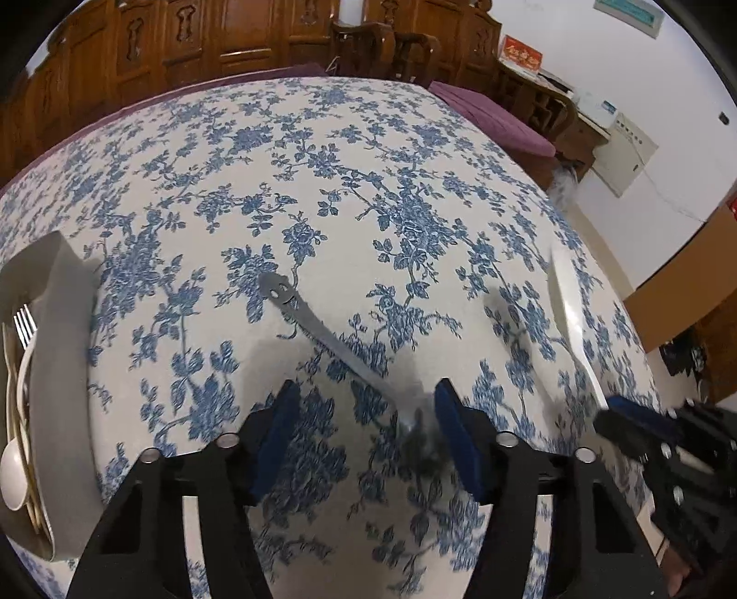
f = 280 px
Between the surface at (359, 101) and the surface at (468, 464), the one that comes first in depth is the surface at (468, 464).
In this photo, of the surface at (492, 462) and the surface at (460, 217), the more distant one is the surface at (460, 217).
In this image, the depth of the surface at (252, 264) is roughly 17.5 cm.
The surface at (450, 99) sits 70.6 cm from the camera.
The straight-line distance between the surface at (497, 395) and the surface at (492, 462) is 10.4 cm.
From the lens, the surface at (497, 395) is about 16.1 cm away.
The Euclidean distance from the surface at (359, 101) to the surface at (252, 264) measures 35.4 cm.
